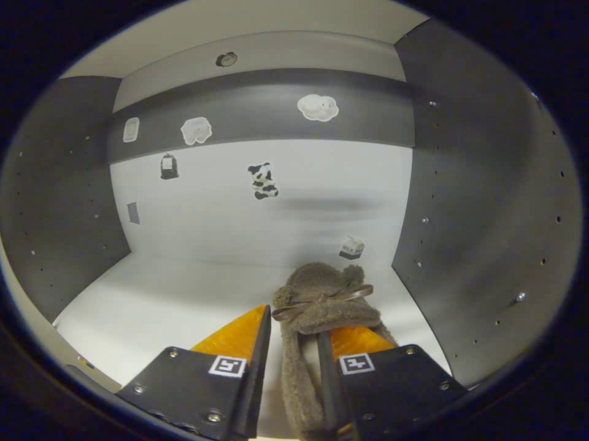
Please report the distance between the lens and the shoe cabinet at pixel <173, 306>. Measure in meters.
0.183

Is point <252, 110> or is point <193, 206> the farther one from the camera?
point <193, 206>

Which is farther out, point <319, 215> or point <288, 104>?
point <319, 215>

